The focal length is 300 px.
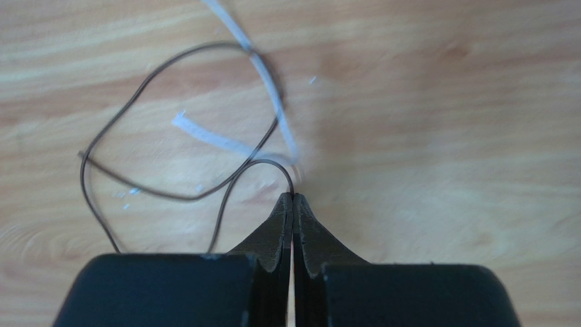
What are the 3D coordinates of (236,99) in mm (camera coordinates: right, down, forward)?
(-28, -33, 145)

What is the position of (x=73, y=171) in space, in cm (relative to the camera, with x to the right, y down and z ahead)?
(-12.9, 0.3, 17.0)

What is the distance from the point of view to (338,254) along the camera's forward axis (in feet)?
0.249

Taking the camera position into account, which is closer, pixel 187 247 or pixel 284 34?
pixel 284 34

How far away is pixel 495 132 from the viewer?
13.1 cm

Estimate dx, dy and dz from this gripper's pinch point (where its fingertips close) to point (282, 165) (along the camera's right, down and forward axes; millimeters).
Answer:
(-5, -19, 0)

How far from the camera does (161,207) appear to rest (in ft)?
0.546

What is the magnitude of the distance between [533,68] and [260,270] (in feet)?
0.478

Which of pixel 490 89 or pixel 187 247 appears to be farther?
pixel 187 247

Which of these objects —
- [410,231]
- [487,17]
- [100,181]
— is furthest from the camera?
[100,181]

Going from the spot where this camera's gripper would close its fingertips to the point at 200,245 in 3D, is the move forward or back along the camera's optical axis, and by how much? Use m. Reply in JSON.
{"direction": "forward", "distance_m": 0.020}

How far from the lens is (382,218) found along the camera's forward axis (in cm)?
14.8

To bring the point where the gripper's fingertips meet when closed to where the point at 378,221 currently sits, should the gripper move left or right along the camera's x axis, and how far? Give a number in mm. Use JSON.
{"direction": "right", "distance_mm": 43}

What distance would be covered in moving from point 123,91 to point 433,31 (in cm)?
15.2

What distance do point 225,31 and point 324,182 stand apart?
0.086 m

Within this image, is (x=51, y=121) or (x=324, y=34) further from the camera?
(x=51, y=121)

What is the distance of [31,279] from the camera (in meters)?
0.196

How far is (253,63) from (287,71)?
1.7cm

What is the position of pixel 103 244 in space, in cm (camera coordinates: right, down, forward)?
(-11.7, 4.8, 17.9)

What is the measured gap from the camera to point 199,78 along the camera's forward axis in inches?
5.70

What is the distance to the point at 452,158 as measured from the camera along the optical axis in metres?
0.136

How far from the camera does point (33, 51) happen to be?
0.507ft

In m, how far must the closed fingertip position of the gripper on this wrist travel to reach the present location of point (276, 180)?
0.015

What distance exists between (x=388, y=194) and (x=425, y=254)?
0.038 metres

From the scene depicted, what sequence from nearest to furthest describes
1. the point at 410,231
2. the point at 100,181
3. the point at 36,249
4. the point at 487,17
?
the point at 487,17 < the point at 410,231 < the point at 100,181 < the point at 36,249

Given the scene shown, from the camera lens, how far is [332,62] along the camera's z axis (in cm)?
13.4

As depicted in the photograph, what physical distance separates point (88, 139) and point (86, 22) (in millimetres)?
60
